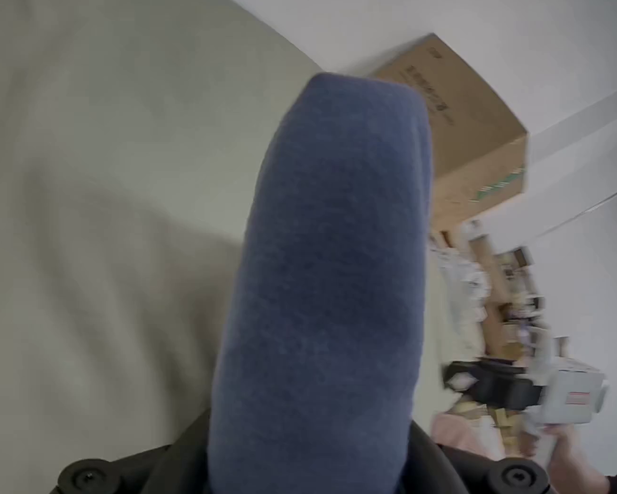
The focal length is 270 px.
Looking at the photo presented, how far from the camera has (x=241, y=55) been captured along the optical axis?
1.328 ft

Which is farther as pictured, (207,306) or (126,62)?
(126,62)

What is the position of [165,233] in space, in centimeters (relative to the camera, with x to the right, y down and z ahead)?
(-9.7, -1.0, 16.6)

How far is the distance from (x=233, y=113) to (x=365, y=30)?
0.92 metres

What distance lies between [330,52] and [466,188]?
0.74 metres

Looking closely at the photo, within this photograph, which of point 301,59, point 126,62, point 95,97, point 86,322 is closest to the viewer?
point 86,322

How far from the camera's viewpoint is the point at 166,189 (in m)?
0.18

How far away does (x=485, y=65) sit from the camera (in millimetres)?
998

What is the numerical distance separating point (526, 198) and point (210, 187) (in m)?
3.14

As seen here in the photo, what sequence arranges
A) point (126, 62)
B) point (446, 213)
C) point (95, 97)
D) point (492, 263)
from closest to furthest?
point (95, 97)
point (126, 62)
point (446, 213)
point (492, 263)

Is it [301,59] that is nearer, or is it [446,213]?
[301,59]

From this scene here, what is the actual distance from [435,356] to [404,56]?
1145mm

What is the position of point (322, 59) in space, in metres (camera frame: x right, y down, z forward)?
(0.061, -0.754, 0.918)

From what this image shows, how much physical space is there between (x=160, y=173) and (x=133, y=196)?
0.03 metres

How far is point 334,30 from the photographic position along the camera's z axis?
2.623 feet

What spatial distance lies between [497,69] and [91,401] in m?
1.80

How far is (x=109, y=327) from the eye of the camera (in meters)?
0.11

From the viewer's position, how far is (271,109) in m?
0.38

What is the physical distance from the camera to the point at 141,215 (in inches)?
6.17

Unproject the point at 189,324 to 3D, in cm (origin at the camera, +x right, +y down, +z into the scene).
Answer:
(-7.4, 4.7, 15.2)

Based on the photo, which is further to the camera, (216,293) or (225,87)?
(225,87)

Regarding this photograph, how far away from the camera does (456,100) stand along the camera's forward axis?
2.543 ft

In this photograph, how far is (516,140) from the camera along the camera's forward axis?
0.64m
